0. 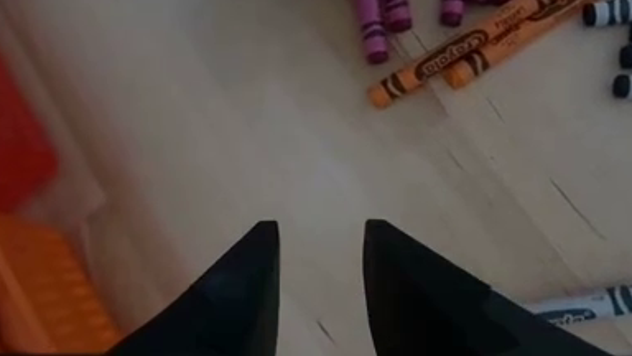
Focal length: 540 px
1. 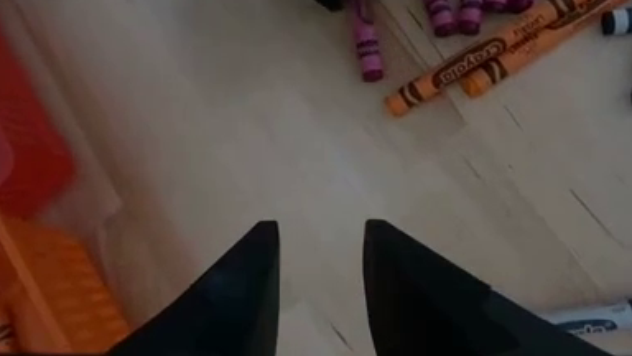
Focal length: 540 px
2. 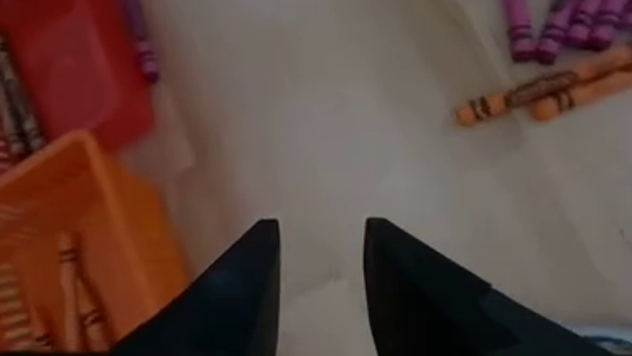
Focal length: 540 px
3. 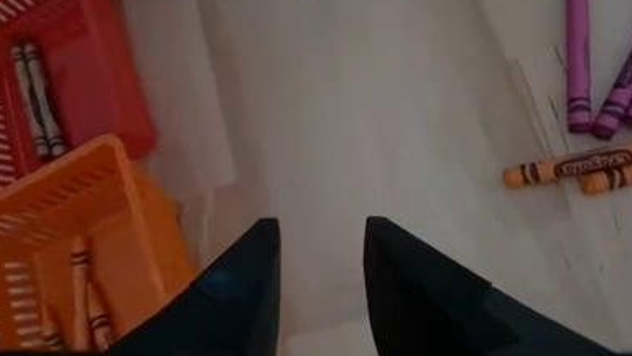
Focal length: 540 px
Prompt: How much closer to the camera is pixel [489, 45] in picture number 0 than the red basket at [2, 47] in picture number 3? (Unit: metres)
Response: 0.116 meters.

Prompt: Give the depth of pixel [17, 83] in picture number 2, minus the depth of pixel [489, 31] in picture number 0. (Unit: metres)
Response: 0.086 meters.

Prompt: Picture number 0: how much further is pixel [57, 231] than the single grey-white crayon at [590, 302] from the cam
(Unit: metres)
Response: 0.038 meters.

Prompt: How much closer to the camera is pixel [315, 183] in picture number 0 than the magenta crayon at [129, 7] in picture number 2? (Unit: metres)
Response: 0.059 meters.

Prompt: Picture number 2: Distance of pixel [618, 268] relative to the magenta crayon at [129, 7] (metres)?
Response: 0.257 meters.

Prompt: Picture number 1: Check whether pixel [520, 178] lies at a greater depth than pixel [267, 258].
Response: Yep.

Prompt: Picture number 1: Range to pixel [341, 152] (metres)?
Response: 0.219 meters.

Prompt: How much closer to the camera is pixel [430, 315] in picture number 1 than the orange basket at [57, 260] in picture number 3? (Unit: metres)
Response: 0.206 meters.

